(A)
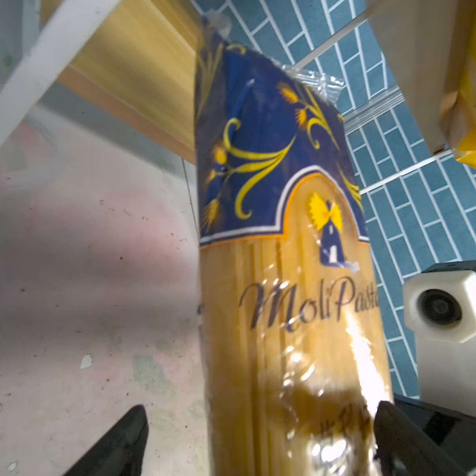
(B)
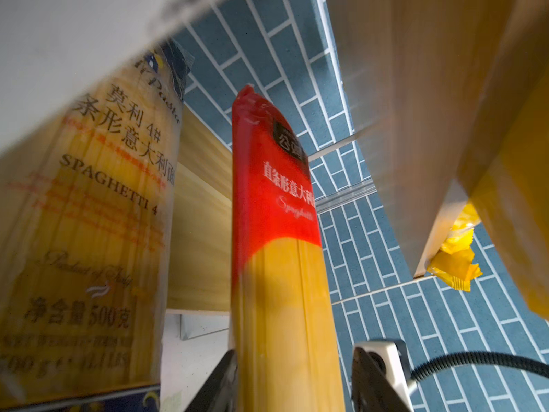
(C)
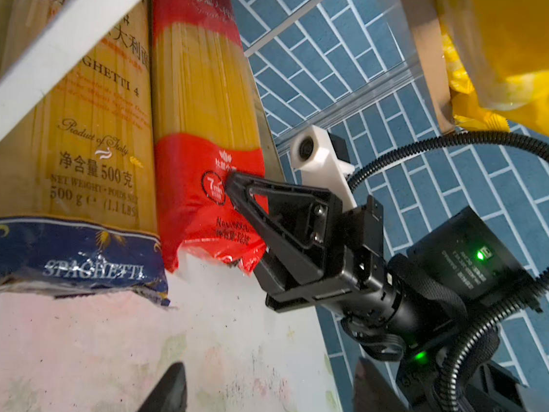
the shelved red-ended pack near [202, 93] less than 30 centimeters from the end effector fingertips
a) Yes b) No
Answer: a) Yes
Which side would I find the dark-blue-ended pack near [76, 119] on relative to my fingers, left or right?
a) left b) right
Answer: a) left
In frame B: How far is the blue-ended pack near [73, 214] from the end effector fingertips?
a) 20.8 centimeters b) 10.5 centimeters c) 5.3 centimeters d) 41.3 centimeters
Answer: b) 10.5 centimeters
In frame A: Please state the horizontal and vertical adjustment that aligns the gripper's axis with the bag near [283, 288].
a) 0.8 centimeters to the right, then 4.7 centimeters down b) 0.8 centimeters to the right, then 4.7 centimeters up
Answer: b) 0.8 centimeters to the right, then 4.7 centimeters up
